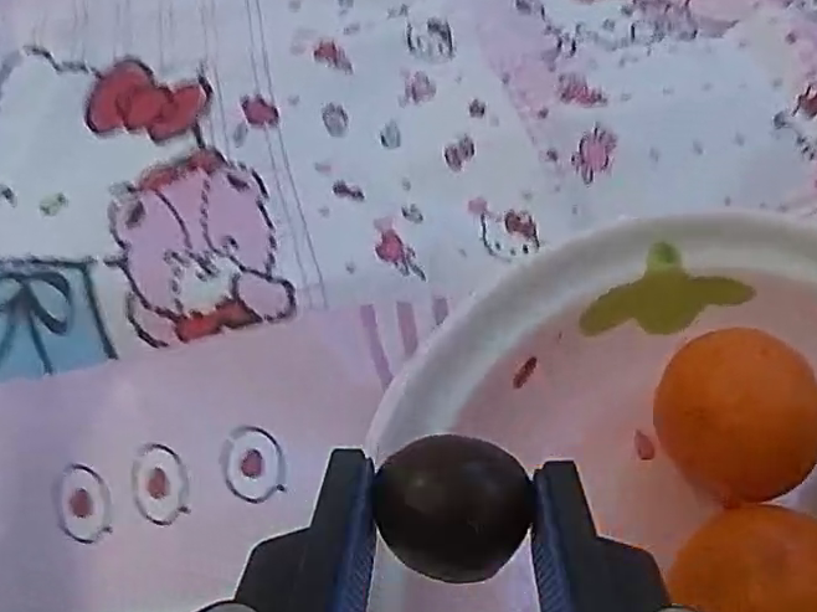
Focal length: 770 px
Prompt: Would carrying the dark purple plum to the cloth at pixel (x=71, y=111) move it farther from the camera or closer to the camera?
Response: farther

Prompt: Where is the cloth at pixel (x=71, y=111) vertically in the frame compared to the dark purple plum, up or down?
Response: up

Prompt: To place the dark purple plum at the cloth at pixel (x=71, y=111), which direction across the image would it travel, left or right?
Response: left

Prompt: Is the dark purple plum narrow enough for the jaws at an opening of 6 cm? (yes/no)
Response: Yes

